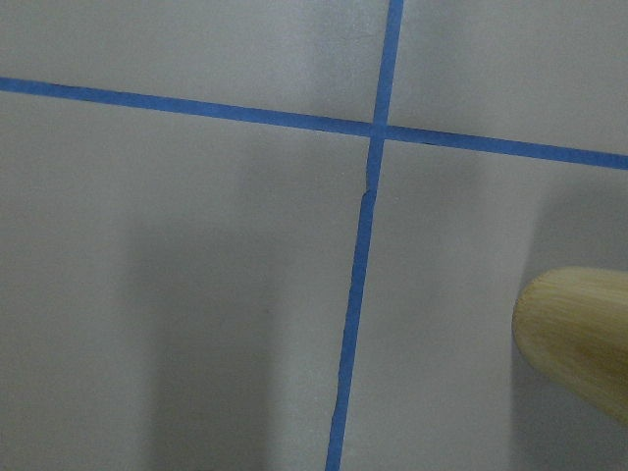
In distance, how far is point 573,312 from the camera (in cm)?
24.7

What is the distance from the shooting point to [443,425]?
32.3cm

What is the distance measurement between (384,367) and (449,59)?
224mm

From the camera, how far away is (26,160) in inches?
12.93

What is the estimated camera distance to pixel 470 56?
1.058 feet

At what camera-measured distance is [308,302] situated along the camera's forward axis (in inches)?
12.77

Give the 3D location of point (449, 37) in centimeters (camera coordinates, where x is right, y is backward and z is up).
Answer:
(9.6, -32.3, 14.0)

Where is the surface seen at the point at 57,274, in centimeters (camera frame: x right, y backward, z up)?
(-18.7, -32.8, -2.9)

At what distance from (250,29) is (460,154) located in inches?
6.87

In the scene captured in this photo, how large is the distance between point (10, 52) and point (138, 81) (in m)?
0.098

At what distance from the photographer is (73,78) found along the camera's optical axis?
12.91 inches

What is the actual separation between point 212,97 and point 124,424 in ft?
0.801

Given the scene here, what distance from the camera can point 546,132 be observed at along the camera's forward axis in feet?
1.054

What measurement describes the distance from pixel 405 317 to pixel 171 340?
0.554 feet

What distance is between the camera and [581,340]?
0.765 ft

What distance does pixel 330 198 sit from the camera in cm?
32.4

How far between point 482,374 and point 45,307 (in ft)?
1.041

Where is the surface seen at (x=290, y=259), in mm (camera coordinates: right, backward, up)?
(-17, -325, -18)
